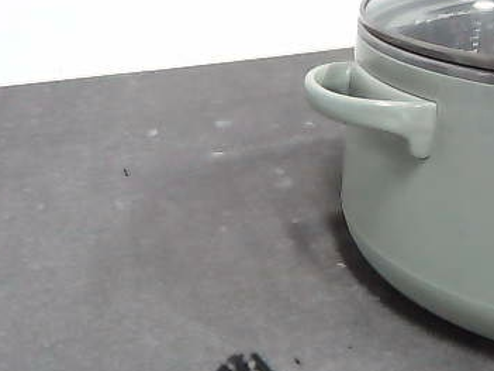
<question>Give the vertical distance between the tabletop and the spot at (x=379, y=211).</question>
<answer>0.058 meters</answer>
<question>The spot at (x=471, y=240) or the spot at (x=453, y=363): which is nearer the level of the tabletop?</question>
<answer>The spot at (x=453, y=363)</answer>
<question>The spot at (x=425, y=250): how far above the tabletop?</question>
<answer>0.052 meters</answer>
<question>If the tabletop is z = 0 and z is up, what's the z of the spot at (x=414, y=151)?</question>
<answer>0.101 meters</answer>
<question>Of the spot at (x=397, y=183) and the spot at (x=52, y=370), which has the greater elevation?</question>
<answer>The spot at (x=397, y=183)</answer>
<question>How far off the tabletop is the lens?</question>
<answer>0.213 meters</answer>
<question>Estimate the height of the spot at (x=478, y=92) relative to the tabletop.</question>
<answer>0.130 meters</answer>
